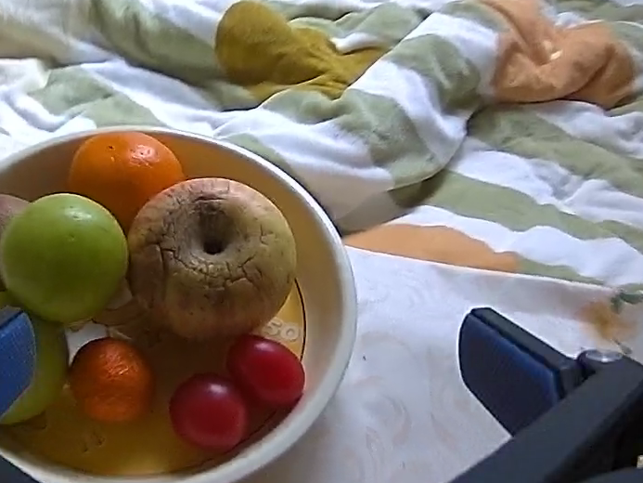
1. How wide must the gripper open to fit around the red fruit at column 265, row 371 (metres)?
around 0.032 m
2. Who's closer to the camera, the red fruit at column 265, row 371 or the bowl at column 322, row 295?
the red fruit
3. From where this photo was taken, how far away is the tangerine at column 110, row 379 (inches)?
around 10.1 in
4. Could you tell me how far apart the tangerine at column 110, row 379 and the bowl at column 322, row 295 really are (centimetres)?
around 10.4 cm
